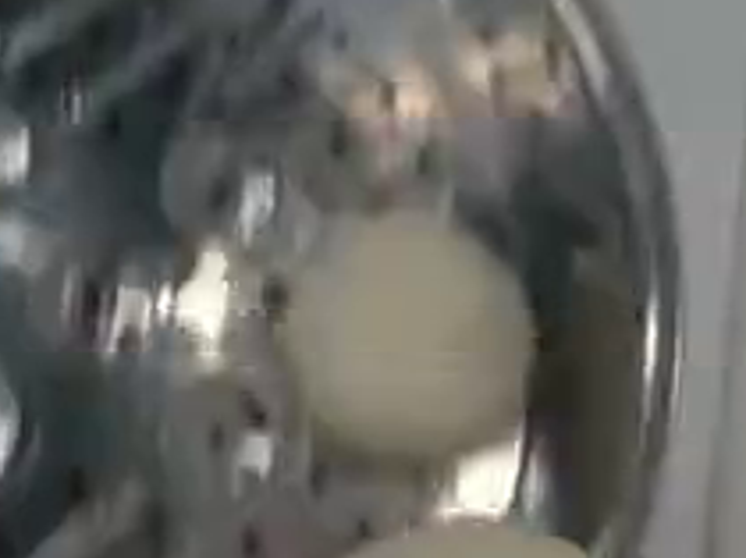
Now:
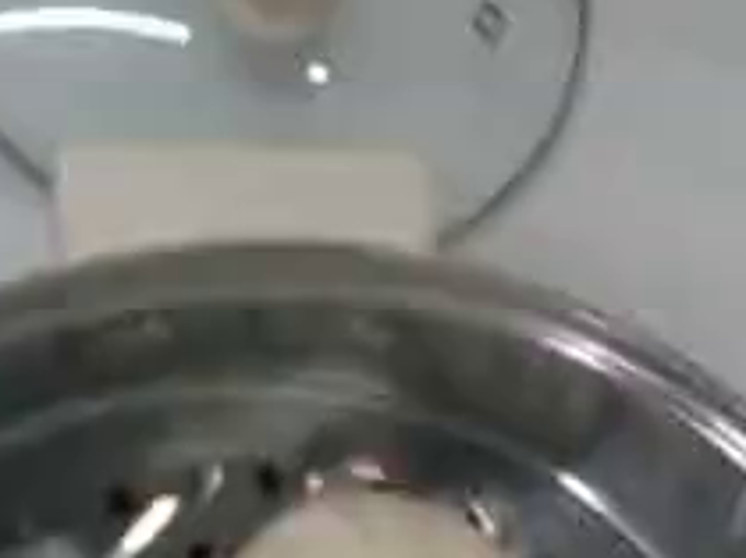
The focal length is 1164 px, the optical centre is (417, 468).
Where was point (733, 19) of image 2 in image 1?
out of view
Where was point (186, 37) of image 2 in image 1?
out of view
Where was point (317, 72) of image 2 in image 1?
out of view
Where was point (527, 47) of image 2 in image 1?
out of view
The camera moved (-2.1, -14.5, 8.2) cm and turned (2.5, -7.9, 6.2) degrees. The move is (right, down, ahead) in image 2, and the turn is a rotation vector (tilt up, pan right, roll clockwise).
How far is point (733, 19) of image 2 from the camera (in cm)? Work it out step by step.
In image 1: out of view, so can't triangulate
Estimated depth ≈ 54.3 cm
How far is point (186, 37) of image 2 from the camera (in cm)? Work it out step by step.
In image 1: out of view, so can't triangulate
Estimated depth ≈ 47.2 cm
